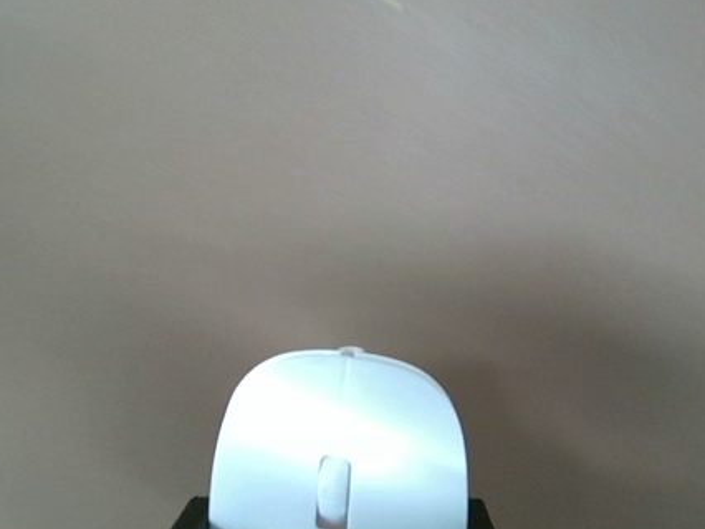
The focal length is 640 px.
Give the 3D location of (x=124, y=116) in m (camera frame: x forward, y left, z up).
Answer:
(0.264, 0.092, 0.060)

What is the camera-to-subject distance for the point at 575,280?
0.23 m

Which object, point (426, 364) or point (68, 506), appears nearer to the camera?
point (426, 364)

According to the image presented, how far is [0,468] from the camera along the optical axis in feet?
1.01

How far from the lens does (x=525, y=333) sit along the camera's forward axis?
235 mm

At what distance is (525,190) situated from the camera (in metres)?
0.23

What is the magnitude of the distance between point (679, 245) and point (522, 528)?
0.12 meters

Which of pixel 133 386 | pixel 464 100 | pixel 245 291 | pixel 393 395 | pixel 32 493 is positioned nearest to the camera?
pixel 393 395

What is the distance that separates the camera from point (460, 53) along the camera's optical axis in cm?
22.7

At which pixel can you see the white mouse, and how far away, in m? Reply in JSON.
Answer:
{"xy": [333, 505], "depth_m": 0.137}

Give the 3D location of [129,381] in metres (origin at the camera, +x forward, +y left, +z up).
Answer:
(0.281, 0.097, -0.051)

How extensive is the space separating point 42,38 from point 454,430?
0.776 feet

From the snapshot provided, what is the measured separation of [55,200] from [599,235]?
22.1 centimetres

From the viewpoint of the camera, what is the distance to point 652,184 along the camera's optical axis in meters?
0.22

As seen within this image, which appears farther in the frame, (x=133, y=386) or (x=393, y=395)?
(x=133, y=386)

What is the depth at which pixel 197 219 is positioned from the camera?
0.860 ft

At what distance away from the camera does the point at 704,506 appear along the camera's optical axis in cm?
22.6

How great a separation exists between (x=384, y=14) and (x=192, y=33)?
0.248 ft
